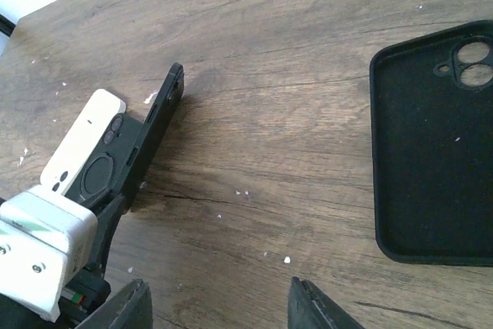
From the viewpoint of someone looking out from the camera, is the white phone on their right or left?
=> left
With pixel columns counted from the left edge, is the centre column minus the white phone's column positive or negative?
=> positive
